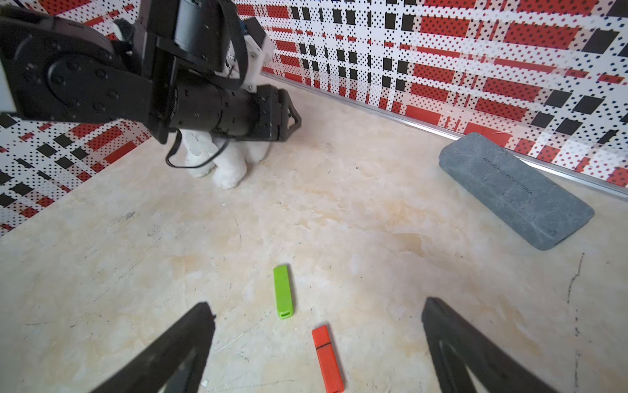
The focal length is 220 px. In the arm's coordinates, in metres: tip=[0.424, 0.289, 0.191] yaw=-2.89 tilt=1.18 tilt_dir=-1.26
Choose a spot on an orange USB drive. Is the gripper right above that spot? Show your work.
Orange USB drive: pixel (330, 370)
Spot straight below the gripper: (340, 365)
Error right in the picture ~ -0.010 m
Error up in the picture ~ -0.005 m
Picture right, in the arm's axes = (cos(yaw), sin(yaw)) = (cos(-2.89), sin(-2.89)) = (-0.969, -0.249)
Picture up, in the arm's axes = (-sin(yaw), cos(yaw)) = (0.249, -0.969)
Move = error right * picture right + error up * picture up = -0.010 * (-0.969, -0.249) + (-0.005) * (0.249, -0.969) = (0.008, 0.007) m
New position = tip + move = (0.424, 0.289) + (0.008, 0.007) = (0.432, 0.296) m
Distance to move = sqrt(0.008**2 + 0.007**2) = 0.011 m
Lined up (within 0.02 m)? 0.011 < 0.02, so yes
